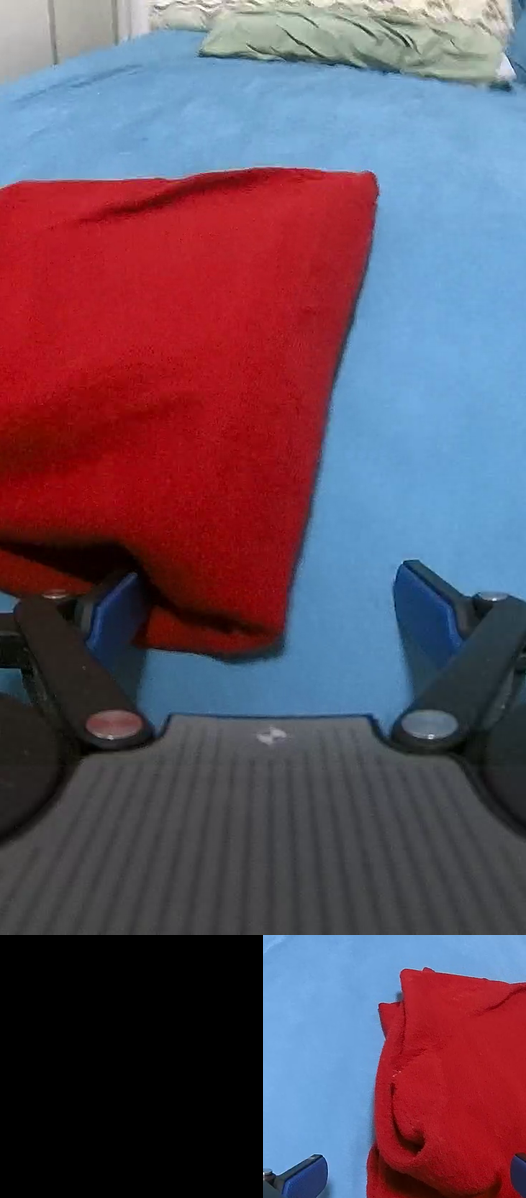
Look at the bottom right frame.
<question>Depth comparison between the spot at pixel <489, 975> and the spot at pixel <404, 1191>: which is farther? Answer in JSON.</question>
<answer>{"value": "spot at pixel <489, 975>"}</answer>
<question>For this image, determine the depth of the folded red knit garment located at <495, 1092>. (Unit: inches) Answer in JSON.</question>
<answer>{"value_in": 7.8}</answer>
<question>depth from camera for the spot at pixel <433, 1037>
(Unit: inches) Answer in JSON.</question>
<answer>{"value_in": 8.8}</answer>
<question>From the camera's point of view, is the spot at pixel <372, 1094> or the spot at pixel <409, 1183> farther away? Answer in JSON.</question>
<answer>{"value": "spot at pixel <372, 1094>"}</answer>
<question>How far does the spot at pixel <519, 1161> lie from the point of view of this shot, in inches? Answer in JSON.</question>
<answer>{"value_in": 5.0}</answer>
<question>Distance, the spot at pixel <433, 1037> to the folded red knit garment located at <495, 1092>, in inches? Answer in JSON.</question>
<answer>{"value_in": 2.4}</answer>
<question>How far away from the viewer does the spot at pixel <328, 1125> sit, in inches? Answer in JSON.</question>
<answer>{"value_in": 8.1}</answer>
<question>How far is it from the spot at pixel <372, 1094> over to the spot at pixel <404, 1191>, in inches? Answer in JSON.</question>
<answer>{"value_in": 3.1}</answer>
